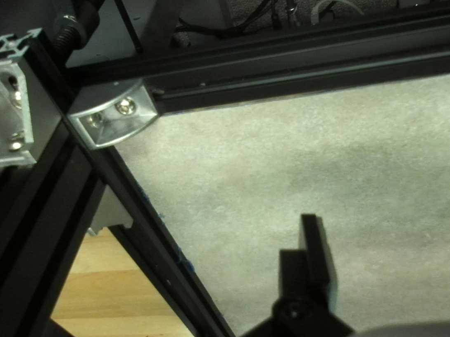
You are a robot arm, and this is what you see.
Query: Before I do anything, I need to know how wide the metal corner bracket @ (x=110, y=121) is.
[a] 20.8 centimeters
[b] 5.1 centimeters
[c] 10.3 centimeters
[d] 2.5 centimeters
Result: d
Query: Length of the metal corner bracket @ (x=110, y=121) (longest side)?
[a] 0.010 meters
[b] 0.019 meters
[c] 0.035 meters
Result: c
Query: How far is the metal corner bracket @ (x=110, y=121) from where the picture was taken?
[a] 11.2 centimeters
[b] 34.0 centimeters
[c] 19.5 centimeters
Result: c
